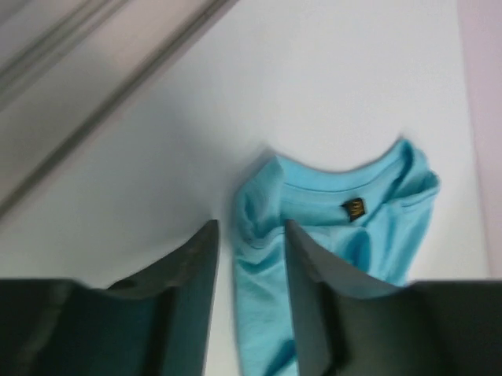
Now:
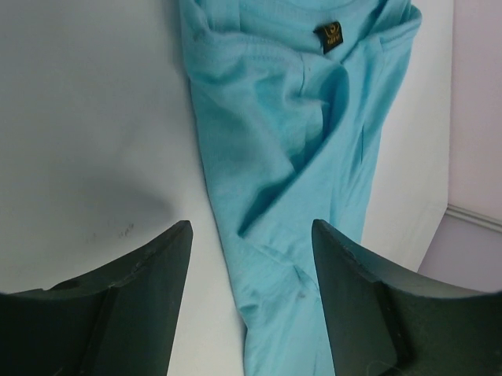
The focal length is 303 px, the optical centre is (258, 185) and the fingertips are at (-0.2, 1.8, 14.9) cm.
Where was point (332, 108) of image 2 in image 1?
[356, 265]
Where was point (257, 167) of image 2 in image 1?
[283, 326]
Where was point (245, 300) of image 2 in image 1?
out of view
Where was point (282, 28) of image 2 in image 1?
[315, 208]
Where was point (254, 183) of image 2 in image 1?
[280, 337]
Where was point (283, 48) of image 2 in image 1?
[313, 229]
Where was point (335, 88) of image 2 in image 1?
[359, 248]
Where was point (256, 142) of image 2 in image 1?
[284, 307]
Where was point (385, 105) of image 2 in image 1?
[409, 253]
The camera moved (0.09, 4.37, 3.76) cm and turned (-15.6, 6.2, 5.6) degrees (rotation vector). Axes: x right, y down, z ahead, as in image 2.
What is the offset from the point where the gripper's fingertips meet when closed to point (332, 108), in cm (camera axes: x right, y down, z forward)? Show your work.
Same point in image 1: (356, 265)
Lens distortion: small
Without the rotation = (356, 265) rotated by (15.6, -6.2, -5.6) degrees = (321, 172)
Parallax in y = 172 - 108 = 64 px
Pixels from centre = 172 - 185 = -13 px
Depth = (focal length · move down - pixels from centre · move ahead) / parallax = (303 · 4.37 - (-13) · 3.76) / 64 = (1324.11 - (-48.88)) / 64 = 1372.99 / 64 = 21.5 cm
Right of the camera = (x - centre x) · depth / focal length = (332 - 258) · 21.5 / 303 = 5.3 cm
Down from the camera = (y - centre y) · depth / focal length = (108 - 185) · 21.5 / 303 = -5.5 cm
Offset = (right, down, depth) - fingertips = (5.3, -5.5, 21.5) - (-0.2, 1.8, 14.9) = (5.5, -7.3, 6.6) cm
If I closed now, would that point be between the fingertips? no
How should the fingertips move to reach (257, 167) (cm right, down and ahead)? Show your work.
Same point in image 1: (283, 326)
Lens distortion: small
Without the rotation = (283, 326) rotated by (15.6, -6.2, -5.6) degrees = (258, 233)
Parallax in y = 233 - 167 = 66 px
Pixels from centre = 233 - 185 = 48 px
Depth = (focal length · move down - pixels from centre · move ahead) / parallax = (303 · 4.37 - 48 · 3.76) / 66 = (1324.11 - 180.48) / 66 = 1143.63 / 66 = 17.3 cm
Right of the camera = (x - centre x) · depth / focal length = (257 - 258) · 17.3 / 303 = -0.1 cm
Down from the camera = (y - centre y) · depth / focal length = (167 - 185) · 17.3 / 303 = -1.0 cm
Offset = (right, down, depth) - fingertips = (-0.1, -1.0, 17.3) - (-0.2, 1.8, 14.9) = (0.1, -2.8, 2.4) cm
If I closed now, would that point be between the fingertips? no
